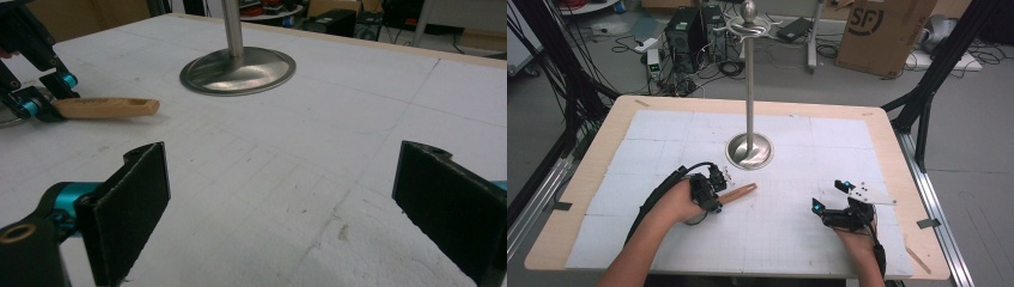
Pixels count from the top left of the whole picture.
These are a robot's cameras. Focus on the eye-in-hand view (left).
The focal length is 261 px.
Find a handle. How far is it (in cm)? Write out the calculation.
Location: (103, 108)
Endpoints: (105, 98), (106, 119)
Size in the image = sqrt((106 - 105)**2 + (119 - 98)**2) = 21 px
Real size ~ 2.0 cm
Depth = focal length * real size / size in the image = 261 * 2.0 / 21 = 24.9 cm
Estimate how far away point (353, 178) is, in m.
0.18
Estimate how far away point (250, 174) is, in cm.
18.7
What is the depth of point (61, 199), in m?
0.07
